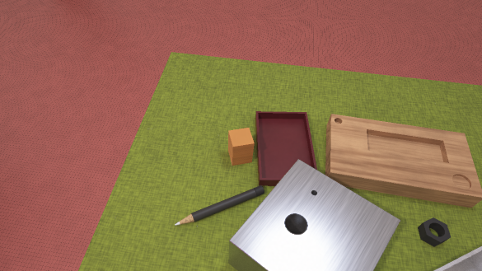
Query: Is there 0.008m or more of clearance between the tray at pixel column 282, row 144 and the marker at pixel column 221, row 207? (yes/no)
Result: no
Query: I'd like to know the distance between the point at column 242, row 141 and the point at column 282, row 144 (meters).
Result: ~0.090m
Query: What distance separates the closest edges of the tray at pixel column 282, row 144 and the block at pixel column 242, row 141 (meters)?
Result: ~0.009m
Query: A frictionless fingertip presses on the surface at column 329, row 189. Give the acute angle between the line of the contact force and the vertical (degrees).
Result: ~0 degrees
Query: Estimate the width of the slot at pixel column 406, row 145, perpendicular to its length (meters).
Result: ~0.045m
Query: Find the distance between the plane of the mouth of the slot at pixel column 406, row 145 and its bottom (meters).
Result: ~0.012m
